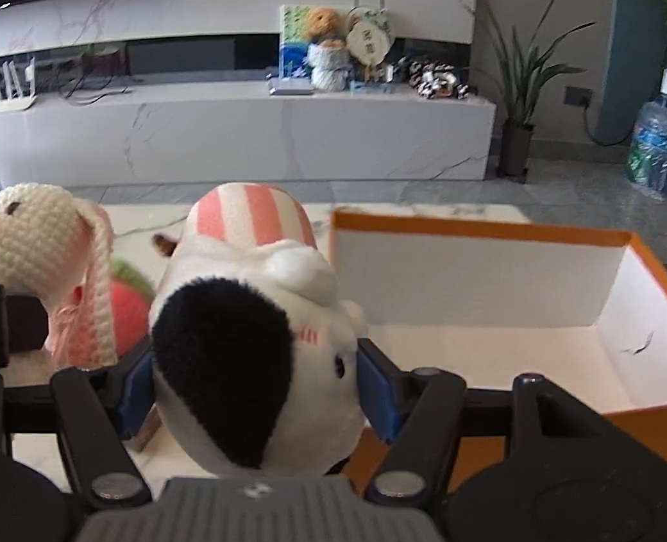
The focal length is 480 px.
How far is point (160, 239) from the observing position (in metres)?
0.400

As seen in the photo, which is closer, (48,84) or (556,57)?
(48,84)

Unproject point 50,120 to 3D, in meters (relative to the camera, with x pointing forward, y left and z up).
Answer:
(1.371, 0.948, 0.507)

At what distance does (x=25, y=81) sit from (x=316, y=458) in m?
1.888

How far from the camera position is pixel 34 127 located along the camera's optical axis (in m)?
1.371

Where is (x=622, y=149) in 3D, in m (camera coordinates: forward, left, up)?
(2.105, -1.518, 0.576)

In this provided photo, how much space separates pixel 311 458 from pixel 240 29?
1.748m

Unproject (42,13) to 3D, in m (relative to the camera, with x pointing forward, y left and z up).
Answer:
(1.358, 1.056, 0.958)

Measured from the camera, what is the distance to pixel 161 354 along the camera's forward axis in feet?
0.337

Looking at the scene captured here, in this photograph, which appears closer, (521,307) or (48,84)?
(521,307)

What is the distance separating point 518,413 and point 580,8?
2.274 m

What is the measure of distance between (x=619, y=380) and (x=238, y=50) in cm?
166.9

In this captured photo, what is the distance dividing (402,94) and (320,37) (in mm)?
349

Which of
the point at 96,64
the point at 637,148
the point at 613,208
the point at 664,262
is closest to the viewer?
the point at 664,262

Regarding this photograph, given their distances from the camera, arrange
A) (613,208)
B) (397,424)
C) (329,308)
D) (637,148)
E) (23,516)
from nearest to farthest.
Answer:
(23,516)
(397,424)
(329,308)
(613,208)
(637,148)

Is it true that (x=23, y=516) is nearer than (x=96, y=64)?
Yes

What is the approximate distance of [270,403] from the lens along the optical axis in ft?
0.341

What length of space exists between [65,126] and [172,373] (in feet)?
5.368

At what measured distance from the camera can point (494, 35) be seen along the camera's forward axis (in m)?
1.671

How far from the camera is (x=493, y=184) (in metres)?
1.767

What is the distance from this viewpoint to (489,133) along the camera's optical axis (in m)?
1.687

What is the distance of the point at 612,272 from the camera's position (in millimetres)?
414

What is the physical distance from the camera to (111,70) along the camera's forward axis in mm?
1570
